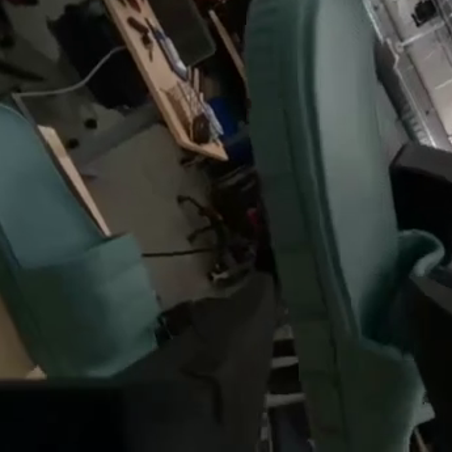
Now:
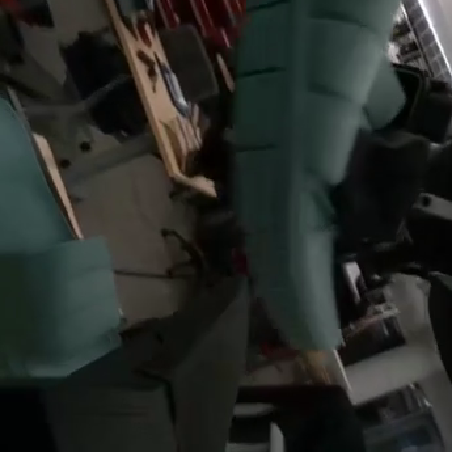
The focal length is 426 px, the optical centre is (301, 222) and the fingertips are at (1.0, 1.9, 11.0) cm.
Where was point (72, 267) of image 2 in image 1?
[108, 270]
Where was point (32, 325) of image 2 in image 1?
[78, 331]
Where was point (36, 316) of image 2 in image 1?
[80, 322]
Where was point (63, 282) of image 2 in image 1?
[101, 285]
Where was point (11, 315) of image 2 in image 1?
[56, 324]
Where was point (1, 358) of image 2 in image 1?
[53, 362]
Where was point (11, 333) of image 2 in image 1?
[59, 341]
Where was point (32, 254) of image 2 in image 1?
[66, 263]
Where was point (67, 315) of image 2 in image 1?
[109, 316]
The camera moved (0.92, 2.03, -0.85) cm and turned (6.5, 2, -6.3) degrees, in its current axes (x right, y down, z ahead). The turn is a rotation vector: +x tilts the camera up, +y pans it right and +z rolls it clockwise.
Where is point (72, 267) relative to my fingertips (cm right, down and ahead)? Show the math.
Match in image 1: (108, 270)
Lens distortion: small
Corrected for the turn = (108, 270) rotated by (-6.5, -2, 6.3) degrees = (79, 298)
Disparity in y = 298 - 267 = 31 px
Pixels from centre = 298 - 222 = 76 px
Depth = (focal length * move down - pixels from centre * move ahead) / disparity = (426 * 2.03 - 76 * (-0.85)) / 31 = (864.78 - (-64.6)) / 31 = 929.38 / 31 = 30.0 cm
Right of the camera ≈ -16.3 cm
Down from the camera ≈ 3.2 cm
From the fingertips = (right, down, depth) - fingertips = (-16.3, 3.2, 30.0) - (1.0, 1.9, 11.0) = (-17.3, 1.3, 19.0) cm
Between the fingers? no
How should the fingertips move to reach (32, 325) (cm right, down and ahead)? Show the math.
Match in image 1: (78, 331)
Lens distortion: small
Corrected for the turn = (78, 331) rotated by (-6.5, -2, 6.3) degrees = (37, 359)
Disparity in y = 359 - 325 = 34 px
Pixels from centre = 359 - 222 = 137 px
Depth = (focal length * move down - pixels from centre * move ahead) / disparity = (426 * 2.03 - 137 * (-0.85)) / 34 = (864.78 - (-116.45)) / 34 = 981.23 / 34 = 28.9 cm
Right of the camera ≈ -18.5 cm
Down from the camera ≈ 7.1 cm
From the fingertips = (right, down, depth) - fingertips = (-18.5, 7.1, 28.9) - (1.0, 1.9, 11.0) = (-19.5, 5.2, 17.9) cm
Between the fingers? no
